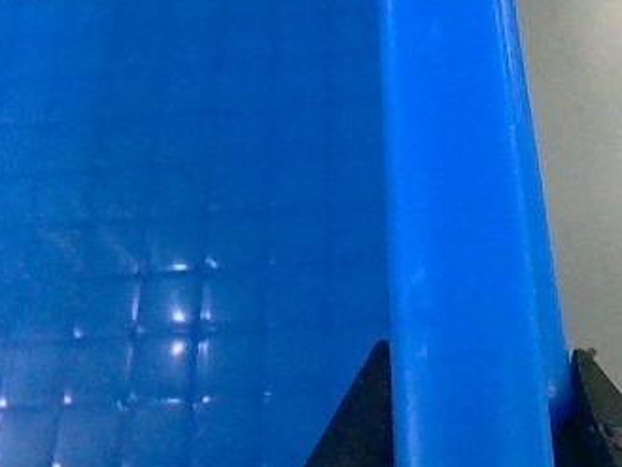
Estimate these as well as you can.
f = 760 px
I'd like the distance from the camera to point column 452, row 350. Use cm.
7.4
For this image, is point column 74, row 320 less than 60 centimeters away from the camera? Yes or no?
Yes
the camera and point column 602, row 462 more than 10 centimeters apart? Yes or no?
No
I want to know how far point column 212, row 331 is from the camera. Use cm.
25.1
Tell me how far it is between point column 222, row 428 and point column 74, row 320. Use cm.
6.5
